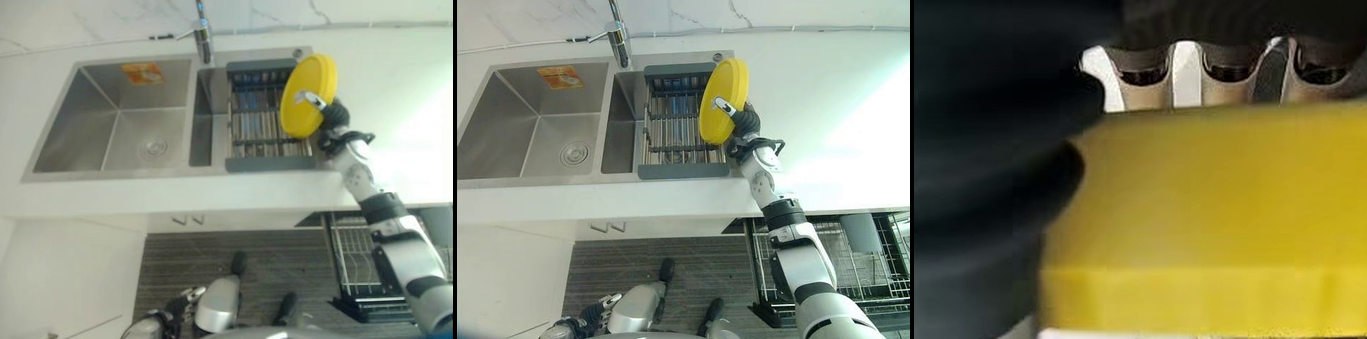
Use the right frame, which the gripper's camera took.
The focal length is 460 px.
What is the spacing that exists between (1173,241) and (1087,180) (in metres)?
0.02

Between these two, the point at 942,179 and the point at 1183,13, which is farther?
the point at 1183,13

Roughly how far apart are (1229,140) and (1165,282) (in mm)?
32

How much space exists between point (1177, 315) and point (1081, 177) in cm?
4.2

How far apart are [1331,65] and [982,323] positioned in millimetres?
97

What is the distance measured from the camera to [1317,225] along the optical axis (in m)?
0.09

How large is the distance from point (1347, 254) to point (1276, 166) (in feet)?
0.07

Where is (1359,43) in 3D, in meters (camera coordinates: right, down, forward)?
(0.047, -0.027, 0.101)

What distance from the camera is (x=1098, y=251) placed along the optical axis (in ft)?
0.31

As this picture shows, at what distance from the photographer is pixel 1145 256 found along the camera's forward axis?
0.09 metres

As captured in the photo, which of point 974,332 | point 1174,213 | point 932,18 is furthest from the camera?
point 1174,213

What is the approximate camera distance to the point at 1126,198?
0.09m

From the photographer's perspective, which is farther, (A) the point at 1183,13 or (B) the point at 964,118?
(A) the point at 1183,13

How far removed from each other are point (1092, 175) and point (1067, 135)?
2.7cm

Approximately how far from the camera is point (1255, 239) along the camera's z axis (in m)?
0.09

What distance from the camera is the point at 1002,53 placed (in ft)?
0.18

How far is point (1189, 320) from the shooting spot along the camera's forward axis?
0.10 m

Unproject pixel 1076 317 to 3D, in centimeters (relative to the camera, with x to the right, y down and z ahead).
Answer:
(-1.4, 3.4, 10.2)

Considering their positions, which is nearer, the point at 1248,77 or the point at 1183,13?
the point at 1183,13

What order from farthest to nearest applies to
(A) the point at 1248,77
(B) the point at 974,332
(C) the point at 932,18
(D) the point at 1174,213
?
(A) the point at 1248,77
(D) the point at 1174,213
(B) the point at 974,332
(C) the point at 932,18

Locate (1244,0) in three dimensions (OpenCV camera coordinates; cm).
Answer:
(1.8, -2.9, 8.4)

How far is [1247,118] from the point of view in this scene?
9.4cm

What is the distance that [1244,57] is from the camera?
0.12 metres
